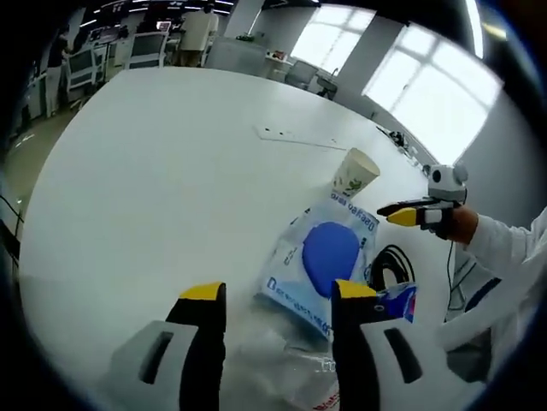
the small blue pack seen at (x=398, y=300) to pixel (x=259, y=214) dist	8.2 in
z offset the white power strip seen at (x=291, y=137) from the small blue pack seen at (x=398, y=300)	9.1 in
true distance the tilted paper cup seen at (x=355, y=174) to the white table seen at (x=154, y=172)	11.5 in
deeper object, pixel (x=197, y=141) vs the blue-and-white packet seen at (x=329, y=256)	Pixel (x=197, y=141)
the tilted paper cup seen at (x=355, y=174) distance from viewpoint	10.5 in
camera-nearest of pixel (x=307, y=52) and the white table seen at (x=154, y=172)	The white table seen at (x=154, y=172)
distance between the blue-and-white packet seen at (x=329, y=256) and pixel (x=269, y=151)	8.2 in
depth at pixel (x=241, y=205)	8.6 in
